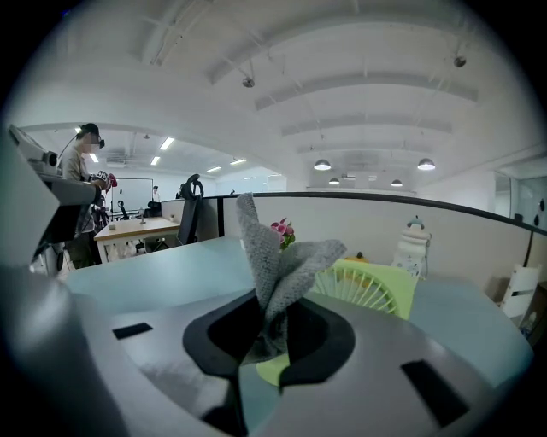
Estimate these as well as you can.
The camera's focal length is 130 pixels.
The range from the camera to the point at (381, 212) is 0.36 m.
The range from the camera to the point at (260, 189) is 5.62 m.
Of the point at (246, 122) and the point at (357, 140), the one farther from the camera is the point at (357, 140).
Of the two, the point at (281, 112) and the point at (273, 131), the one nearest the camera is the point at (281, 112).
The distance from the camera to the point at (196, 170) is 5.18 m.
The 3D distance between the point at (273, 131) and the point at (357, 140) comes to 2.94 m.
The 3D distance between the point at (196, 170) and the point at (260, 189) comes to 3.15 m.
